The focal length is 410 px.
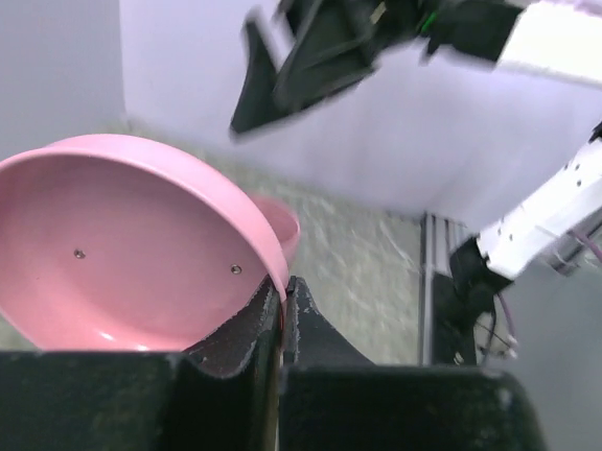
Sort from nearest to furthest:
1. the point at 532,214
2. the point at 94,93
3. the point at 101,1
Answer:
the point at 532,214, the point at 101,1, the point at 94,93

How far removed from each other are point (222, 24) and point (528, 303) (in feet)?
2.53

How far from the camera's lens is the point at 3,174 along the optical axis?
0.403ft

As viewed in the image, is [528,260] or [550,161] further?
[550,161]

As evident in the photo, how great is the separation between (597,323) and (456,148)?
0.42 m

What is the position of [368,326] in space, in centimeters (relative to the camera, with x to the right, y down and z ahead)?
(10.3, 15.4, 62.0)

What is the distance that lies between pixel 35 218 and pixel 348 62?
9.24 inches

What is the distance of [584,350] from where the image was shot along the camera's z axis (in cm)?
68.5

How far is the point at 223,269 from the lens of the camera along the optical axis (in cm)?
15.3

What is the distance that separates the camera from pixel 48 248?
0.15 metres

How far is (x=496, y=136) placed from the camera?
0.76m

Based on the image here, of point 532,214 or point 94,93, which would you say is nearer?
point 532,214

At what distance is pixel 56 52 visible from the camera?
2.249 ft

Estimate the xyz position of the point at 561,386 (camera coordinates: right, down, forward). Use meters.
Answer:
(0.402, 0.249, 0.615)

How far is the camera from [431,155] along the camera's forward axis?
0.82m

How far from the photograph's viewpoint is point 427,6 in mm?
361

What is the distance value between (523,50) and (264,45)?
0.773ft

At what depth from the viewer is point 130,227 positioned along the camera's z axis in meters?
0.15

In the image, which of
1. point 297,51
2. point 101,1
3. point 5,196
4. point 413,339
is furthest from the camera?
point 101,1

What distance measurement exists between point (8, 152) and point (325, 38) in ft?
1.98

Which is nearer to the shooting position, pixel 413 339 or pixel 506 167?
pixel 413 339

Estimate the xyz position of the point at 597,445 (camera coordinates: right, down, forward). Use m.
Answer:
(0.411, 0.305, 0.551)

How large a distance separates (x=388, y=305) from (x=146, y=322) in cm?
54.1
